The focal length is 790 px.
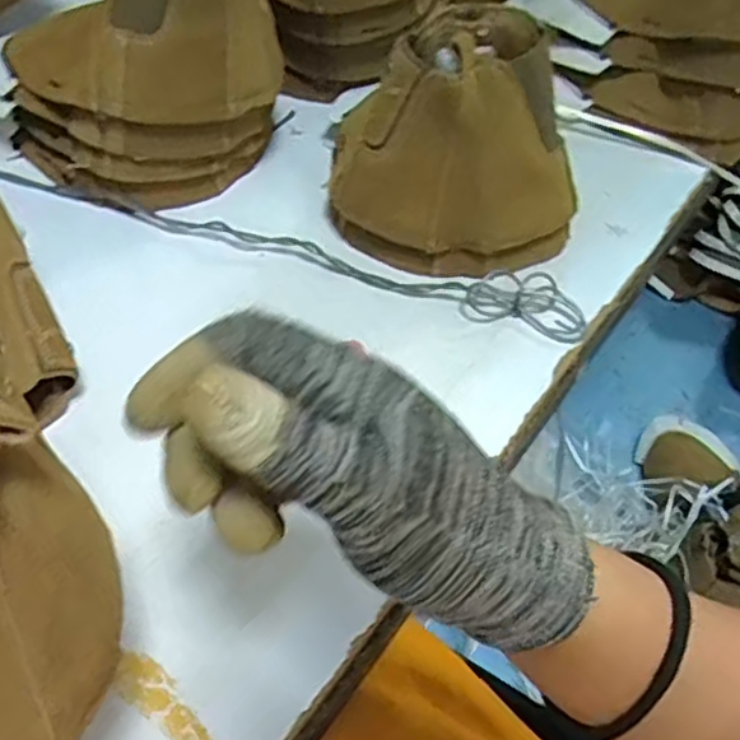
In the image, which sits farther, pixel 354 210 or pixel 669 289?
pixel 669 289

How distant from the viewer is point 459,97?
18.42 inches

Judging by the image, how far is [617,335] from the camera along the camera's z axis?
5.687 feet

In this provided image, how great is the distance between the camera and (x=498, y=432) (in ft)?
1.622

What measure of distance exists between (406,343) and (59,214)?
288 millimetres

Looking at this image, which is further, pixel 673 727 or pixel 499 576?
pixel 673 727

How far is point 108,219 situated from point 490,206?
0.949 ft

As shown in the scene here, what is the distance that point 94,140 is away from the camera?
0.559 m

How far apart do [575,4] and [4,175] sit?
0.510 meters

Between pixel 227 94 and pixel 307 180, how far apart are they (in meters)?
0.117

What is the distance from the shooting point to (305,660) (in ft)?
1.276

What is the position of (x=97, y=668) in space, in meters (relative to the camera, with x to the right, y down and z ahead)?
(-0.094, 0.102, 0.275)

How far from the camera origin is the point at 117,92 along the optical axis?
1.710 feet

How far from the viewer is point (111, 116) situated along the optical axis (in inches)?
20.95

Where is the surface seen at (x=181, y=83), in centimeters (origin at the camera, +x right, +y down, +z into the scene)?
(-12.6, -19.1, 52.8)

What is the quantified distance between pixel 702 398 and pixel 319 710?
132.6 centimetres

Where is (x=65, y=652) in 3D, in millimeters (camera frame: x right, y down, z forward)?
(-96, 89, 253)

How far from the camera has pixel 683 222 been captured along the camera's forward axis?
646 millimetres

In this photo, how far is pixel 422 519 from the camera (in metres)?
0.224

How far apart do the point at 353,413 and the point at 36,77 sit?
46.5 cm

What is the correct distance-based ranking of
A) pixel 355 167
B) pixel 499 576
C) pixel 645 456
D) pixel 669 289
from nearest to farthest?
pixel 499 576, pixel 355 167, pixel 645 456, pixel 669 289

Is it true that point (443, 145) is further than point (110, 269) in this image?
No

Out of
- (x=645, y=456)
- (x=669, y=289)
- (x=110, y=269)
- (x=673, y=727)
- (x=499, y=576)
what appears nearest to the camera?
(x=499, y=576)
